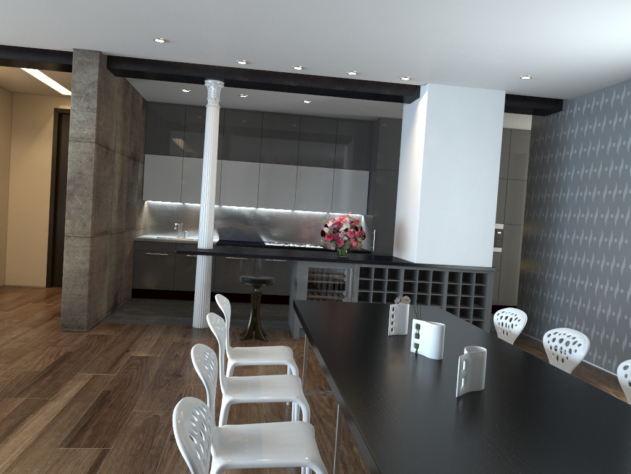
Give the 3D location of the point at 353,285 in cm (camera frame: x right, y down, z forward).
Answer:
(44, 56, 629)

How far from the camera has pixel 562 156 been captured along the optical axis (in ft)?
21.9

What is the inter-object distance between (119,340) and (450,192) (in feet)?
13.1

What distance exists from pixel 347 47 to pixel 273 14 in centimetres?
96

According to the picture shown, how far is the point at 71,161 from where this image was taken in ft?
19.0

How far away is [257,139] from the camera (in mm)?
8669

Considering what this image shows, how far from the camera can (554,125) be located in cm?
691

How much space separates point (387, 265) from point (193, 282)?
11.0 ft

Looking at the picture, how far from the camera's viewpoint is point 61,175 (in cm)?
865

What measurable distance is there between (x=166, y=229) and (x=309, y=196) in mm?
2391

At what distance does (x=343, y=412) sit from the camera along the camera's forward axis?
207cm

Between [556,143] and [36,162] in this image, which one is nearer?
[556,143]

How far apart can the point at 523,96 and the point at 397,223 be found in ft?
7.14

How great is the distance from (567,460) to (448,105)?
5164 millimetres

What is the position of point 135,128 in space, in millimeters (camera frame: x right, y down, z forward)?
(-2556, -1539, 7775)

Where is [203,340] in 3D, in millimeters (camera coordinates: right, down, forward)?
(-1207, 1108, 5865)

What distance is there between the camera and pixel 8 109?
328 inches

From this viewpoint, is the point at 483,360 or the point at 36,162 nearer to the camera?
the point at 483,360

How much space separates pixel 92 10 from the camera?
15.0 ft

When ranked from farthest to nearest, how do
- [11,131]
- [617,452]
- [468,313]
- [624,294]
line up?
[11,131], [468,313], [624,294], [617,452]

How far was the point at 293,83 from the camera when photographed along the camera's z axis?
6.33 meters

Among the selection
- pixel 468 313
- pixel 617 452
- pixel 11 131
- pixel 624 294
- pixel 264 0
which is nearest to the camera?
pixel 617 452

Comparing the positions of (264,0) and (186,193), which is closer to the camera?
(264,0)
